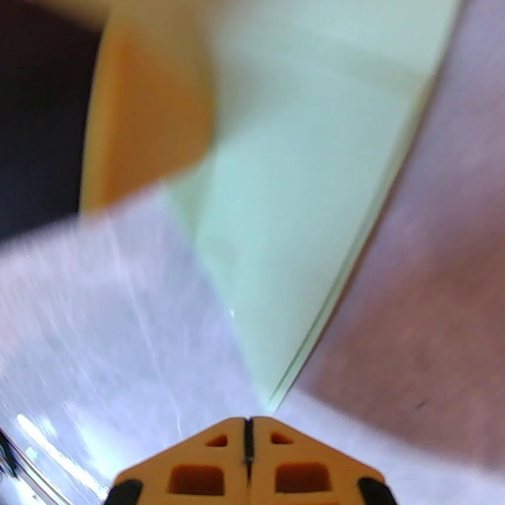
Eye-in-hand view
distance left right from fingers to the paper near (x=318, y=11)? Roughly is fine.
Measured left/right from the fingertips, the paper near (x=318, y=11) sits 17mm to the right.
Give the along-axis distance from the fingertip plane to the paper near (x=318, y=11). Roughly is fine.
In the gripper's forward direction, the gap from the tips to the paper near (x=318, y=11) measures 42mm.
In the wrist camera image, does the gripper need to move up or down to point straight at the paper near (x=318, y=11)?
Aiming the end effector at the paper near (x=318, y=11) requires, in the camera image, a move up.
